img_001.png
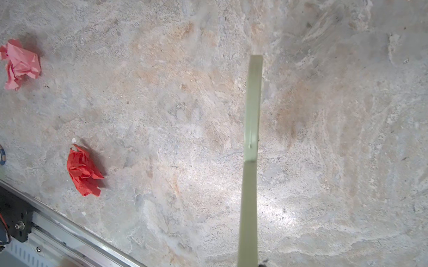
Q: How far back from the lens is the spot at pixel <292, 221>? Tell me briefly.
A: About 267mm.
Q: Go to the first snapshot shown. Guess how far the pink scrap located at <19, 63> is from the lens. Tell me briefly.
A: The depth is 377mm.
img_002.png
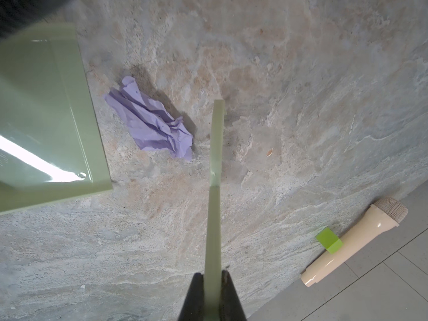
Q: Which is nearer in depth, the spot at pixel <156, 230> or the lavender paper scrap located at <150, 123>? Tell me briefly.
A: I'd say the lavender paper scrap located at <150, 123>.
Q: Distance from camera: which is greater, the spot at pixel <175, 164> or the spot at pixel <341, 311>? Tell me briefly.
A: I'd go with the spot at pixel <341, 311>.
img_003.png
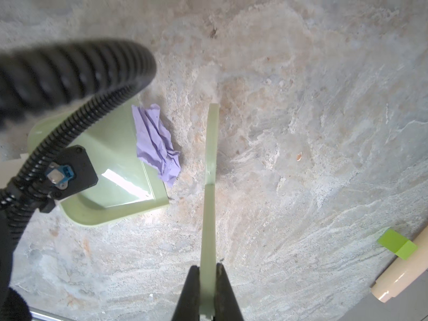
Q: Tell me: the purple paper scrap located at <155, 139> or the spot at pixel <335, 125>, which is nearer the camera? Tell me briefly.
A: That's the purple paper scrap located at <155, 139>.
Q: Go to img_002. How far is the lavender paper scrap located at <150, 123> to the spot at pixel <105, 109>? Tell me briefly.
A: My estimate is 39mm.
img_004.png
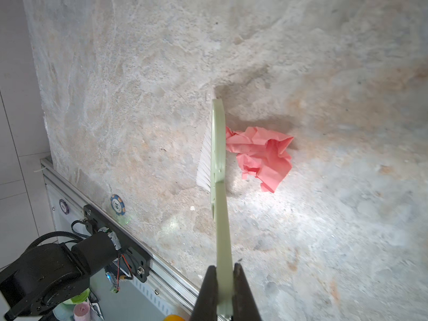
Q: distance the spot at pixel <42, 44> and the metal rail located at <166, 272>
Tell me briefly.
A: Around 440mm.
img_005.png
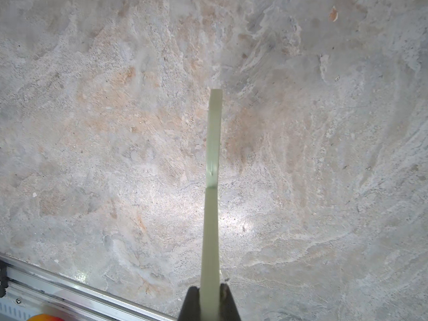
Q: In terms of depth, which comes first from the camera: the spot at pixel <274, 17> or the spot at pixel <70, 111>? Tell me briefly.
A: The spot at pixel <274, 17> is closest.
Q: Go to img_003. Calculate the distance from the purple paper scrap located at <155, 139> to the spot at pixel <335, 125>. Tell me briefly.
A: That's roughly 233mm.
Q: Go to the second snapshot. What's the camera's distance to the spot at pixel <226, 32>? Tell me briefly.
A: Looks like 179mm.
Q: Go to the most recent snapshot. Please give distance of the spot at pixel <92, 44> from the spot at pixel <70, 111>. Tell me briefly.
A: About 85mm, straight-line.
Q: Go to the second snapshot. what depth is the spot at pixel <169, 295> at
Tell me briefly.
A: The depth is 314mm.
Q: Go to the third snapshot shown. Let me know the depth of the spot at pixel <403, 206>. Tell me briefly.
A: Its depth is about 320mm.
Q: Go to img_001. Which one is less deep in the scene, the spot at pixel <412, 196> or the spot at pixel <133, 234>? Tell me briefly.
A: The spot at pixel <412, 196>, it seems.
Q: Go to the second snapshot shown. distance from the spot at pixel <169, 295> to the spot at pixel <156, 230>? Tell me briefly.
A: Close to 147mm.
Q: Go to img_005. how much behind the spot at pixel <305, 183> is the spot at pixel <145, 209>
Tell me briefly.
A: It's 41mm deeper.
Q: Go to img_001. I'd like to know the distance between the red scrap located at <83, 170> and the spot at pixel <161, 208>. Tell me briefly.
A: roughly 121mm
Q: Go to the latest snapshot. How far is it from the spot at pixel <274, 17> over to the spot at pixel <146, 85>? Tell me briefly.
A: Roughly 154mm in a straight line.
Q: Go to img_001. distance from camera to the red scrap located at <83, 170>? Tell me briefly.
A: Its depth is about 354mm.
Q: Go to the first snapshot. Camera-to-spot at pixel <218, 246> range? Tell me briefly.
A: Roughly 310mm from the viewpoint.
